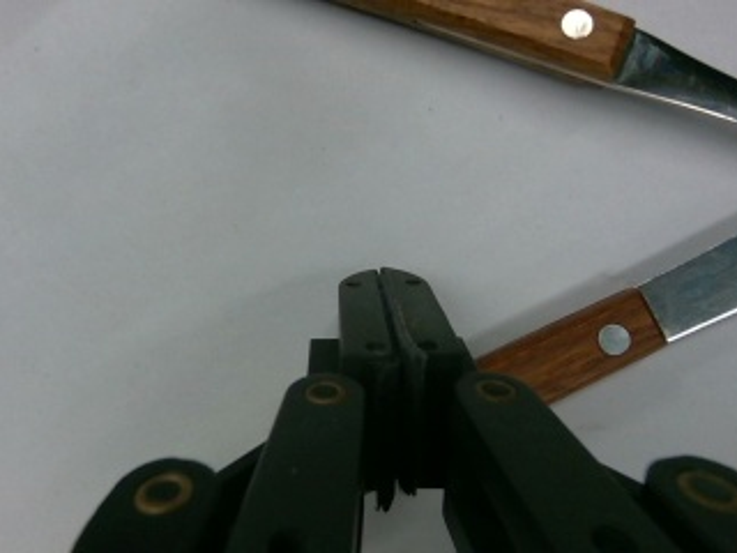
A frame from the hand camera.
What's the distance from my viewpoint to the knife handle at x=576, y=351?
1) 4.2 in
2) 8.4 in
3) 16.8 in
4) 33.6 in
1
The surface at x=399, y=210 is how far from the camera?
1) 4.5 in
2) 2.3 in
1
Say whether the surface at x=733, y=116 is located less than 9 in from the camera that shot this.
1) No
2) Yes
2
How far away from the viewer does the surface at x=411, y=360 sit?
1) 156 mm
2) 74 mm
2
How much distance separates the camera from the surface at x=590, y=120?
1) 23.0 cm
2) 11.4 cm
2
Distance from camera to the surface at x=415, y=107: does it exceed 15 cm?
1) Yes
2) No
2
